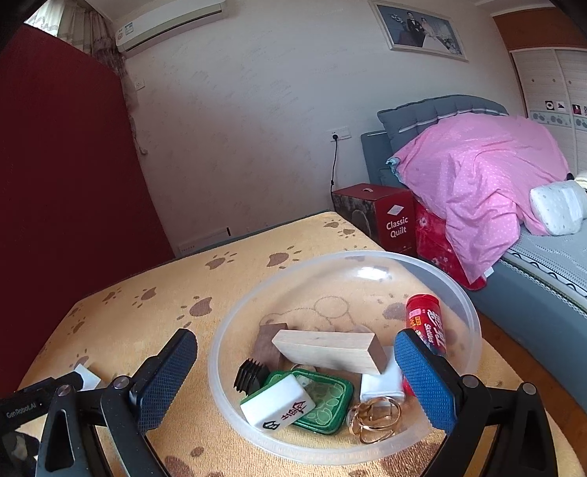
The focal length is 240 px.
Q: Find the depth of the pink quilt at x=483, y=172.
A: 74.1 cm
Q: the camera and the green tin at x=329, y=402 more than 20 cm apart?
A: No
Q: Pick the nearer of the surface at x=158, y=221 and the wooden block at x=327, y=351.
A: The wooden block at x=327, y=351
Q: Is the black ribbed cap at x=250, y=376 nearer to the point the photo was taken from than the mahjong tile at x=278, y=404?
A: No
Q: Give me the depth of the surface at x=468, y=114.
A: 111.6 cm
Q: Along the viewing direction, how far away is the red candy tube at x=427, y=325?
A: 14.9 cm
